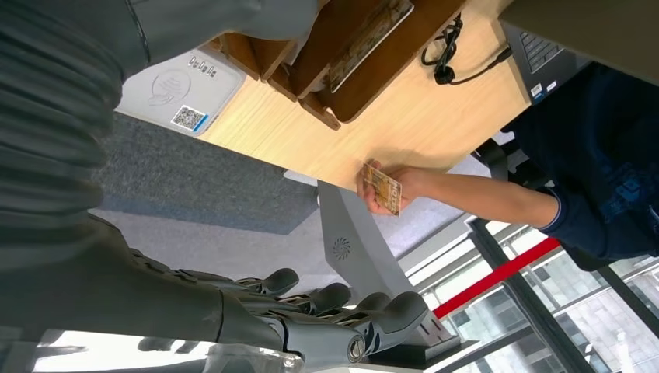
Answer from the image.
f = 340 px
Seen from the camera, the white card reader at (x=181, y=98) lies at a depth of 27 centimetres.
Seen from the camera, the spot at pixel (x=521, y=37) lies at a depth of 38 centimetres.
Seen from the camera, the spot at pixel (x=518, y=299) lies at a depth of 238 centimetres.
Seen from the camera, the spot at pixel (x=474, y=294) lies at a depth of 127 centimetres.
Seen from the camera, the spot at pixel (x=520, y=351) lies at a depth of 261 centimetres.
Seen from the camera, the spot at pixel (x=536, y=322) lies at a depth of 227 centimetres.
